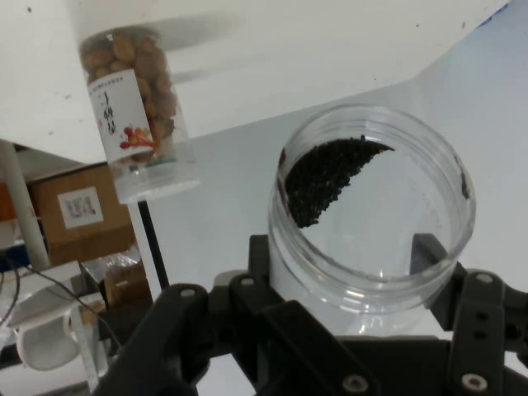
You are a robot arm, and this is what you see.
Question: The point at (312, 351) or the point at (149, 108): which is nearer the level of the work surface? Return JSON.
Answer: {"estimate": "point at (149, 108)"}

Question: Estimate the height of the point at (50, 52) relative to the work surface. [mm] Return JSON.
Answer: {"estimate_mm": 0}

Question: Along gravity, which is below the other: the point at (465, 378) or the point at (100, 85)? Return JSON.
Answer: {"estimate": "point at (100, 85)"}

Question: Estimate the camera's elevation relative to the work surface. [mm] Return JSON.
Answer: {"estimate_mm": 152}

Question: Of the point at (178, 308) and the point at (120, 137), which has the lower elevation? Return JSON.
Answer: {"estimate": "point at (120, 137)"}

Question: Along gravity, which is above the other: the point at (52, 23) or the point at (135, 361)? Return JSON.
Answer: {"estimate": "point at (135, 361)"}

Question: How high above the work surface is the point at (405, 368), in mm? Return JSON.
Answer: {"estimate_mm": 193}

